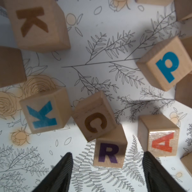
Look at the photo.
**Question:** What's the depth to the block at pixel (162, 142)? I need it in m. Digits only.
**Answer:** 0.095

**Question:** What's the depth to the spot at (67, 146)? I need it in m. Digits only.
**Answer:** 0.136

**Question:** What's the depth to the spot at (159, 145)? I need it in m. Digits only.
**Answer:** 0.096

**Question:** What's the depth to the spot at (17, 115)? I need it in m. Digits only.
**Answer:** 0.129

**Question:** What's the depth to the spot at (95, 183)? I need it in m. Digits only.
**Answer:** 0.149

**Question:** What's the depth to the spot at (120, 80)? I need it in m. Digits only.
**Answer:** 0.113

